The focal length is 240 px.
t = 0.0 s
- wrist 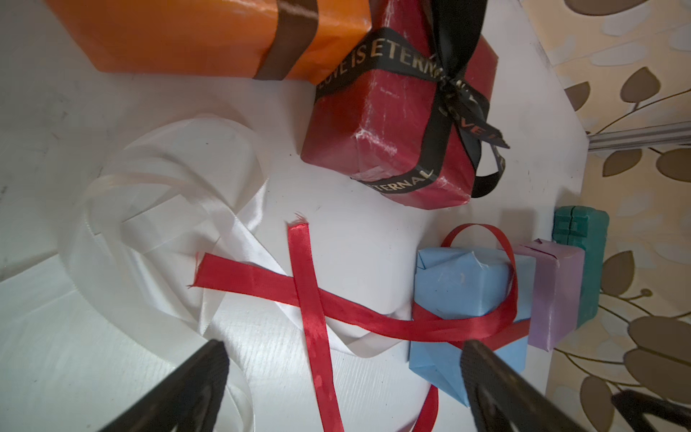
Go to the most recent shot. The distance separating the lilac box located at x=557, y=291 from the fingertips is 0.39 m.
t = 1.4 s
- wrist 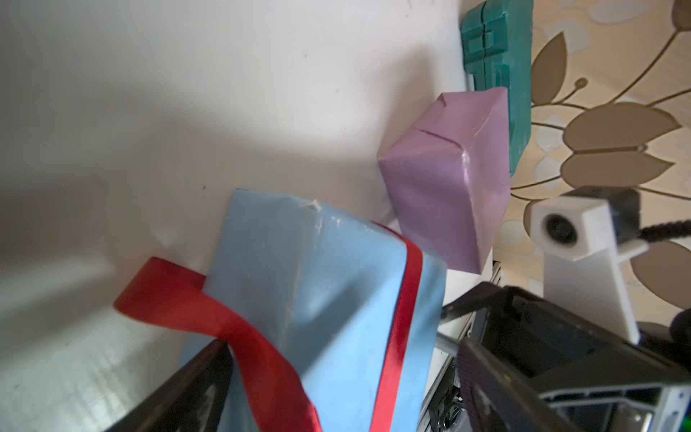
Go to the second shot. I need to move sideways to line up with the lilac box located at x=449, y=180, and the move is 0.09 m to the right.
